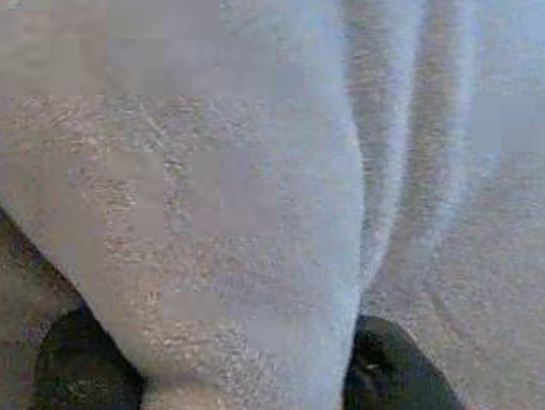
camera depth of the grey pillow at (181, 206)	7 cm
the point at (13, 278) depth from viewpoint	8 cm
the point at (64, 277) range from camera	8 cm
distance from camera to the point at (322, 243)	8 cm
the point at (162, 296) distance to camera	7 cm
depth at the point at (141, 259)	7 cm
